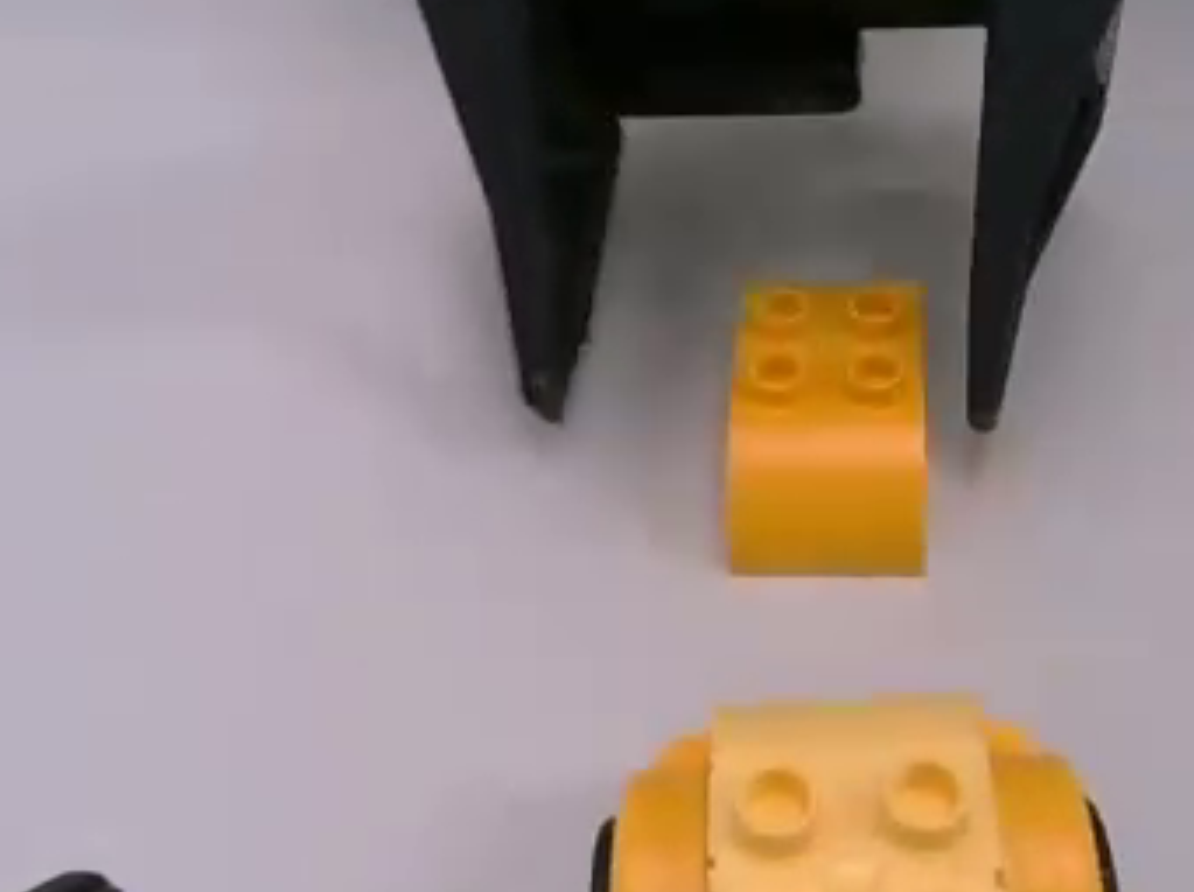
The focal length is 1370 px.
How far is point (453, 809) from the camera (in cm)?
19.6
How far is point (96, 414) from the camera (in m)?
0.258
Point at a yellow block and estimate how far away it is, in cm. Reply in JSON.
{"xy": [824, 400], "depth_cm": 22.0}
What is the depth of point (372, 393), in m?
0.258
